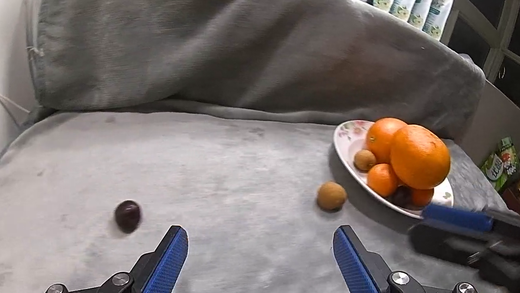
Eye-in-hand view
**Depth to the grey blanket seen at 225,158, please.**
about 25.9 centimetres

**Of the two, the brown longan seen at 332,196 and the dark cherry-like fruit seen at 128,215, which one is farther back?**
the brown longan

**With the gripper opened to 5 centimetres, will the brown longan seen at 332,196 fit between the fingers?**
yes

